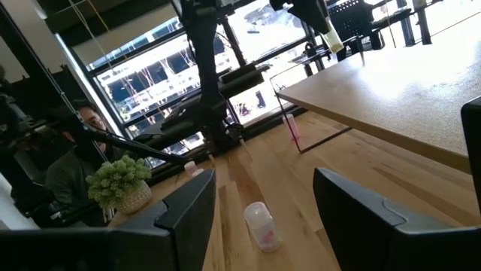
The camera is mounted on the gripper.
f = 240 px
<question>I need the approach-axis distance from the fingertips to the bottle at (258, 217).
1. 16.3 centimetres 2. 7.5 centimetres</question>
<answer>1.</answer>
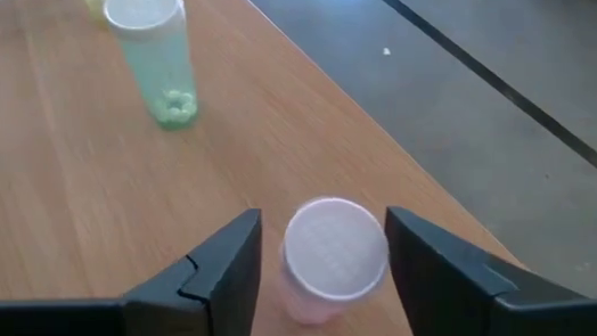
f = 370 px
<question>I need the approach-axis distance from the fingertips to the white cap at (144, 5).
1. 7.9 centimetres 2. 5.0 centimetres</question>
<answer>2.</answer>
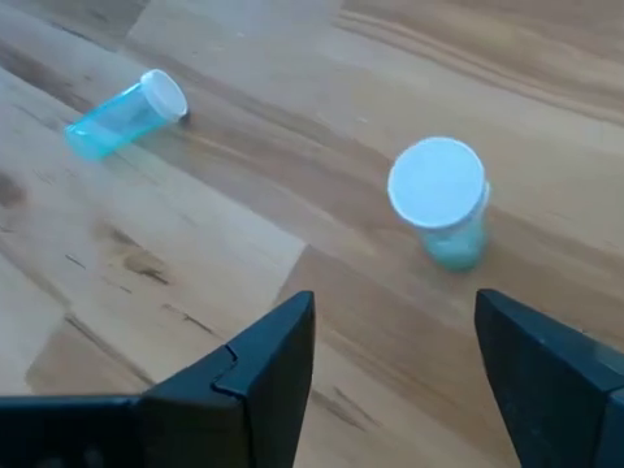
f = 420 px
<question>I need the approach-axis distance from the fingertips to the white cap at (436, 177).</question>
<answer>1.4 centimetres</answer>
